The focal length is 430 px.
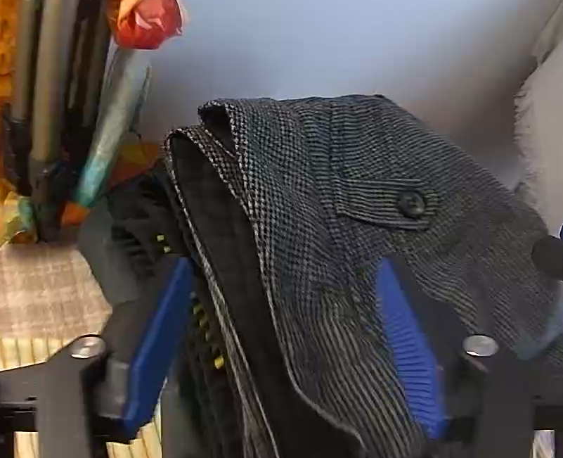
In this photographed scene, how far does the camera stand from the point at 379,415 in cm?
14.1

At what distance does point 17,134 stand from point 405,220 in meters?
0.235

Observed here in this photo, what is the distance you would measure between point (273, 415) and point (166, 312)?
0.073 meters

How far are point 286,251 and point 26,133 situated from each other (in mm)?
174

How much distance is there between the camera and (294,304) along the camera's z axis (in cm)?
16.9

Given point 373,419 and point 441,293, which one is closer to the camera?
point 373,419

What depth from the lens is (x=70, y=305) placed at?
0.799 ft

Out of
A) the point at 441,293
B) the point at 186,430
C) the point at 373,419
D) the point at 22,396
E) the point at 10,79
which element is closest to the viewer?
the point at 22,396

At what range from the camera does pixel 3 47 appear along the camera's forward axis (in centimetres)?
20.2

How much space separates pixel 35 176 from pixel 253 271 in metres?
0.147

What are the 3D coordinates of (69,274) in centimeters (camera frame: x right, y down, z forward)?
(-13.5, 3.4, 25.4)

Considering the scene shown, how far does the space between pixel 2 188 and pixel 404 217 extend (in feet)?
0.866

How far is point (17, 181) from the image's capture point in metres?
0.242

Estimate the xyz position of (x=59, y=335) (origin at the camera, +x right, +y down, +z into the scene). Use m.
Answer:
(-0.131, 0.069, 0.230)

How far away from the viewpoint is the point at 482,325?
0.190 metres

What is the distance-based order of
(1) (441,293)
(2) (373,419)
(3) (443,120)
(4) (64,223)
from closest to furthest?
(2) (373,419) → (1) (441,293) → (4) (64,223) → (3) (443,120)

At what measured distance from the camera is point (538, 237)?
227 mm

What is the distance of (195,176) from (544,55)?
509 millimetres

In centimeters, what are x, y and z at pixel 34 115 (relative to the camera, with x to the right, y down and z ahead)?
(-13.3, -5.6, 19.8)

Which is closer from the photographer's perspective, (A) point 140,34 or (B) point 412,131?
(A) point 140,34

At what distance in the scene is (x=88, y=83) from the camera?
0.660 feet

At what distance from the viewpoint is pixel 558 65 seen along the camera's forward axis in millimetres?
425
